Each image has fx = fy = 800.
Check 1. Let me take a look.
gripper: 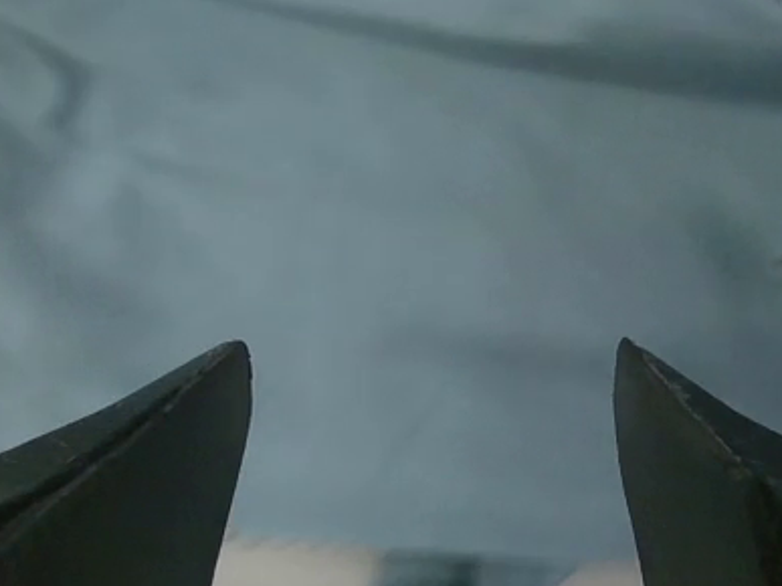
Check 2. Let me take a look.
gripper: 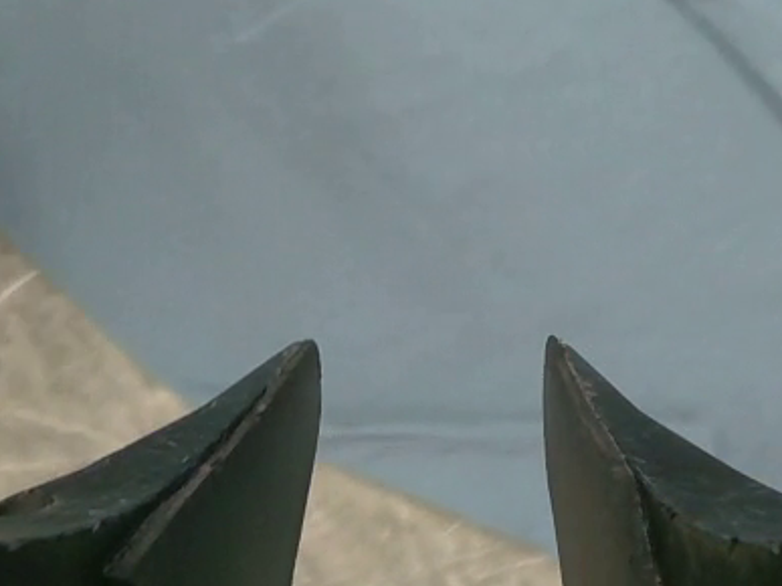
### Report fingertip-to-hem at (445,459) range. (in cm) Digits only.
21.0

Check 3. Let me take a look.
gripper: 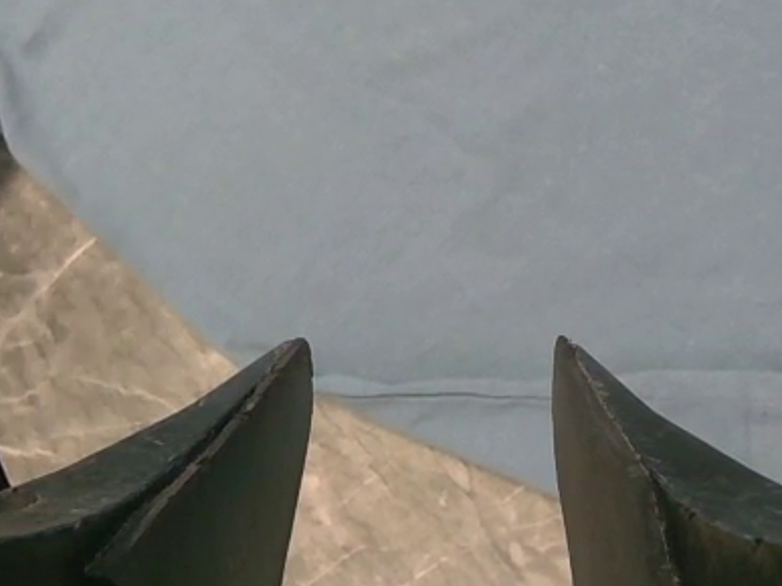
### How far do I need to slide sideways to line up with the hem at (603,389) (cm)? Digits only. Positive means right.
2.7

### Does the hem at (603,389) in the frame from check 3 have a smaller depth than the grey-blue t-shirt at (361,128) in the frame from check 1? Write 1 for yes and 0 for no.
1

